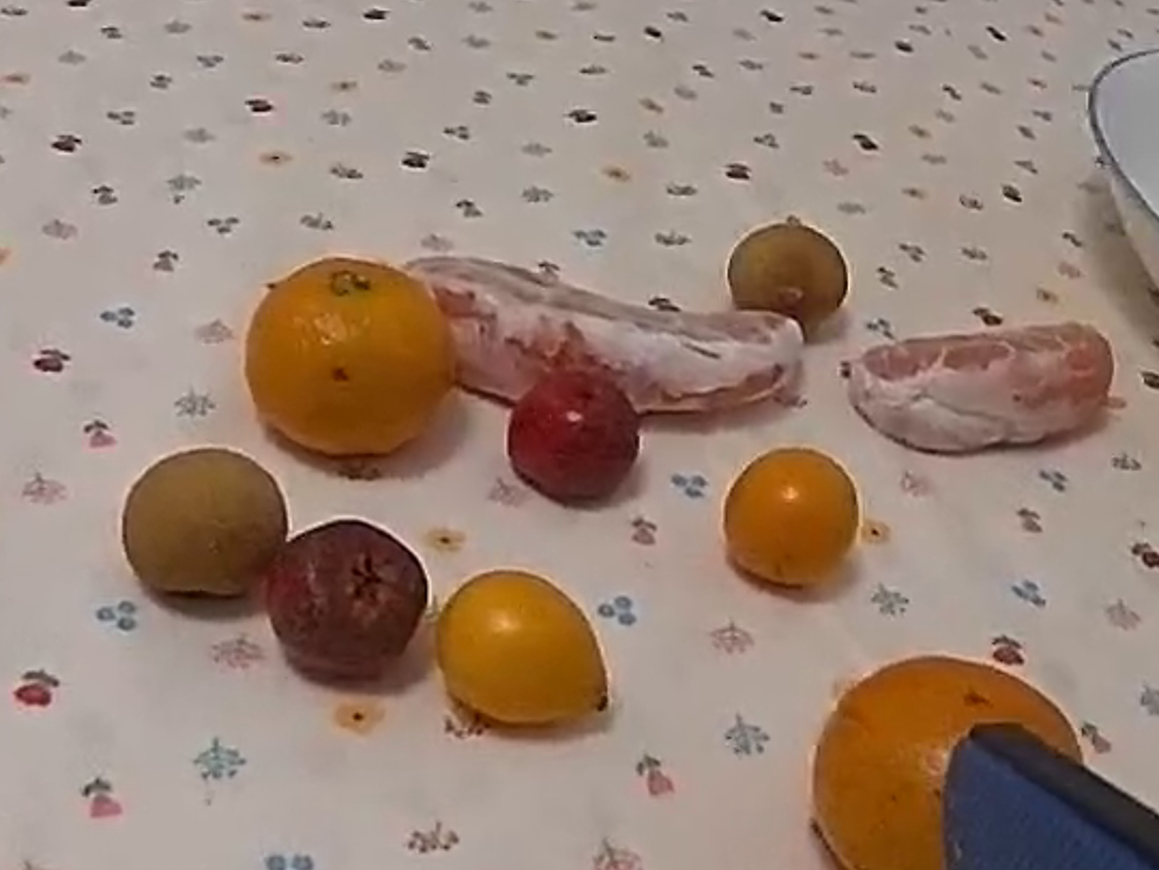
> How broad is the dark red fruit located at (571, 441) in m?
0.025m.
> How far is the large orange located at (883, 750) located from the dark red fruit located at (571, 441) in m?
0.094m.
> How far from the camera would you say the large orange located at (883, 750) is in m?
0.228m.
